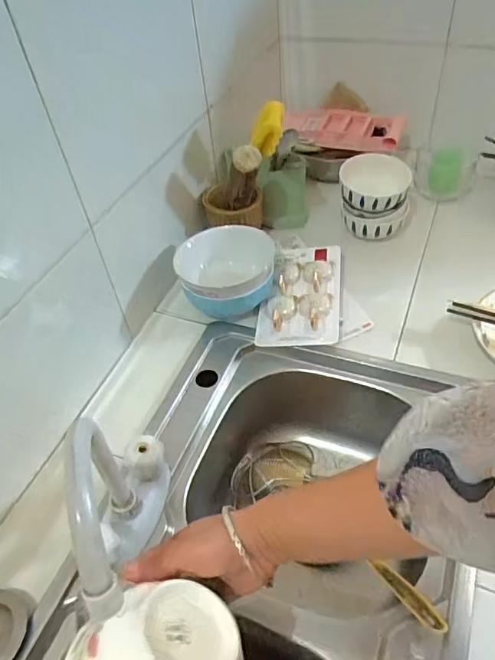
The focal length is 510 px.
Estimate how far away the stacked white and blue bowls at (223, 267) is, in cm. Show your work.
Edges: (172, 266), (274, 266)
Real size ≈ 15.5 cm
Apparent size = 274 - 172 = 102 px
Depth = focal length * real size / apparent size = 510 * 15.5 / 102 = 77.5 cm
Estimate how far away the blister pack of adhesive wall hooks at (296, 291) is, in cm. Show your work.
Edges: (298, 248), (297, 346)
Real size ≈ 14.9 cm
Apparent size = sqrt((298 - 297)^2 + (346 - 248)^2) = 98 px
Depth = focal length * real size / apparent size = 510 * 14.9 / 98 = 77.5 cm
